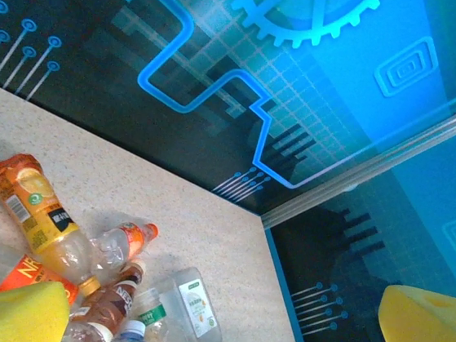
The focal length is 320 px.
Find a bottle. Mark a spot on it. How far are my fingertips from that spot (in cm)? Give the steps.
Where the fingertips would meet: at (222, 299), depth ~ 9.3 cm
Bottle: at (56, 240), depth ~ 39.4 cm
Ahead = object depth - fingertip depth = 39.4 - 9.3 = 30.1 cm
Right of the fingertips ~ -20.3 cm
Down from the fingertips ~ 3.7 cm
Straight-line distance = sqrt(ahead**2 + right**2 + down**2) = sqrt(30.1**2 + (-20.3)**2 + 3.7**2) = 36.5 cm
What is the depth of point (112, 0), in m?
0.440
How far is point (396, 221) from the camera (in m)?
0.835
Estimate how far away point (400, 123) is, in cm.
80.6
